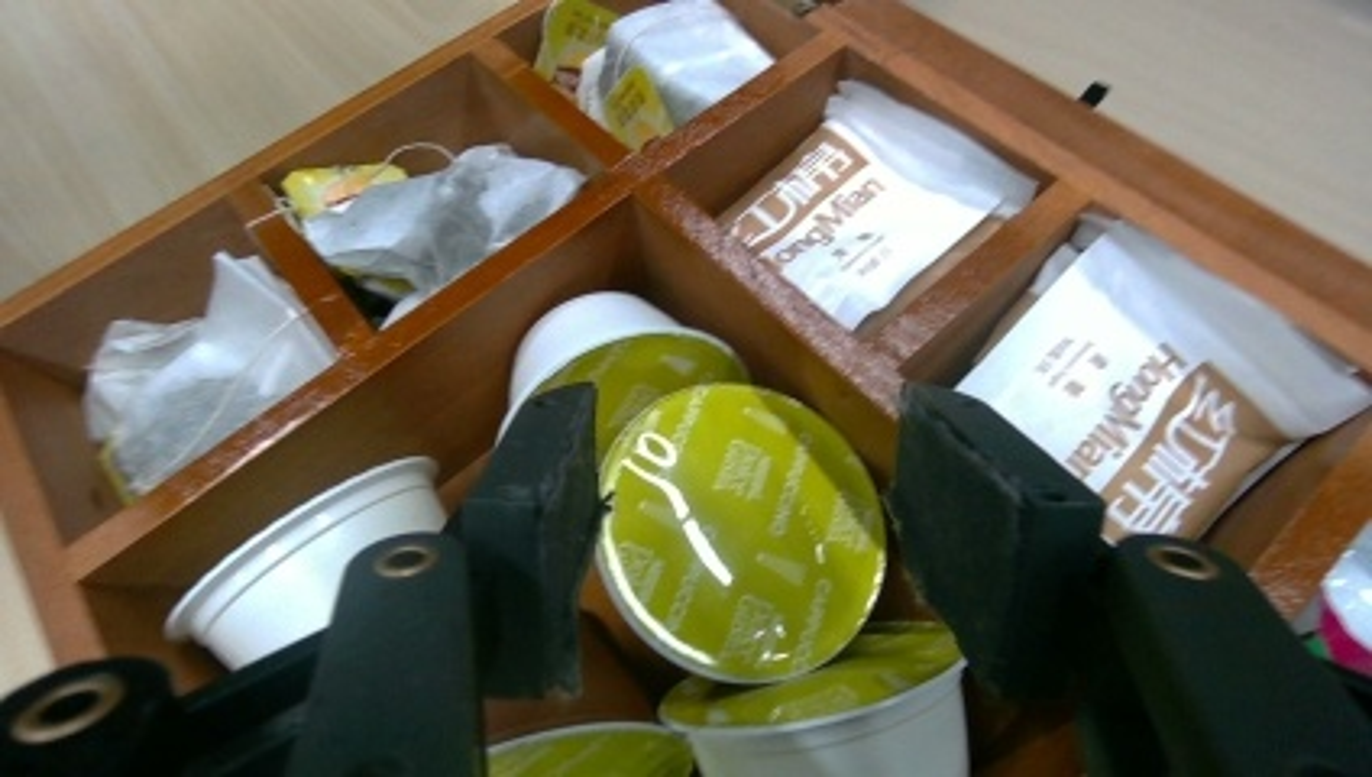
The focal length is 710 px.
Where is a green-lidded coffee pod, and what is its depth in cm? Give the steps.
Position in the image: (742, 535)
Edge pixels: (741, 383), (741, 681)
Apparent size = 681 - 383 = 298 px
Actual size ≈ 5.1 cm
Depth = focal length · actual size / apparent size = 710 · 5.1 / 298 = 12.2 cm
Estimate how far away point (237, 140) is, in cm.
23.0
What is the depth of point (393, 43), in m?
0.247
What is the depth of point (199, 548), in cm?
12.8
